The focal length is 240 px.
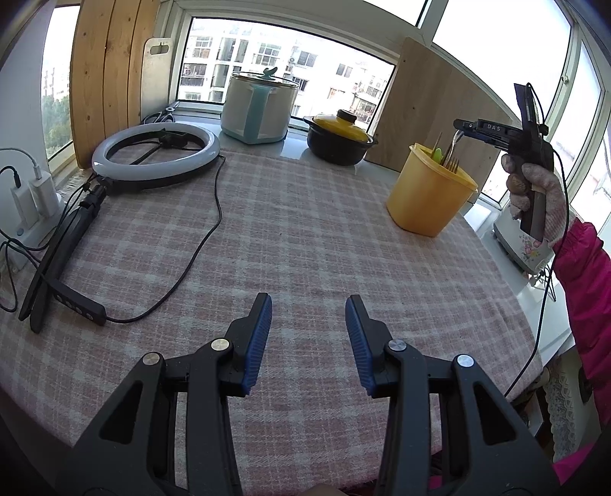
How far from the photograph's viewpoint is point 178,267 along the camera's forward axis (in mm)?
222

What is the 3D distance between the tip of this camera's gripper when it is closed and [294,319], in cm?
10.5

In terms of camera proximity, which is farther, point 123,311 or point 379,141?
point 379,141

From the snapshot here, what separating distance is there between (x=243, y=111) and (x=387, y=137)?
40.9 cm

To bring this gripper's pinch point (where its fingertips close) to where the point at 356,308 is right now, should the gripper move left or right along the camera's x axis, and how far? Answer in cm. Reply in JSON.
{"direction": "right", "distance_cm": 2.3}

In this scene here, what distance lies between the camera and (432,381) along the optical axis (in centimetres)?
6.2

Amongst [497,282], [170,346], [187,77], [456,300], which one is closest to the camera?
[170,346]

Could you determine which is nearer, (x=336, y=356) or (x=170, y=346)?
(x=170, y=346)

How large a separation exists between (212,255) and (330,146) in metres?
0.382

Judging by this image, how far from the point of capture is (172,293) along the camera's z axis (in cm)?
19.9

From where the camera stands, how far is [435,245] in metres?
0.419

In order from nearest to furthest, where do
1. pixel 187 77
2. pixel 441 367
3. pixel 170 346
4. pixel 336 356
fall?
pixel 441 367 → pixel 170 346 → pixel 336 356 → pixel 187 77

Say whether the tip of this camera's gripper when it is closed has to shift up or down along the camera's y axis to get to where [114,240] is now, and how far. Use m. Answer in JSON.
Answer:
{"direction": "up", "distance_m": 0.036}

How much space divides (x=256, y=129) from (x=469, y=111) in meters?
0.684

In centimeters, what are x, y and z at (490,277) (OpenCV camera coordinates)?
(41.6, 8.2, 40.9)

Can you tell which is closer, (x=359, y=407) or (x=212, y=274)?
(x=359, y=407)

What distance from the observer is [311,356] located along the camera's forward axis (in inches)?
7.90

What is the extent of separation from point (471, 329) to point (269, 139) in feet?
1.829

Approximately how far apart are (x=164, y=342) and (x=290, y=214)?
24.3cm

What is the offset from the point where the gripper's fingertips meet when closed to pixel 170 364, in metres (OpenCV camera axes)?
(-0.051, 0.011, -0.062)

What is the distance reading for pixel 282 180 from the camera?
16.12 inches

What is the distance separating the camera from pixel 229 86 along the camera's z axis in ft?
1.401

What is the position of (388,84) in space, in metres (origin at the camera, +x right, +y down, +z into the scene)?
(0.251, -0.480, 0.575)

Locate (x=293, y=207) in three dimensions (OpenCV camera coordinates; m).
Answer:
(-0.020, -0.052, 0.359)

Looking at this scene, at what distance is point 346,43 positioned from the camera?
1.589 ft

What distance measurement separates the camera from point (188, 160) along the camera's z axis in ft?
1.011

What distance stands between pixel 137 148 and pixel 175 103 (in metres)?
0.296
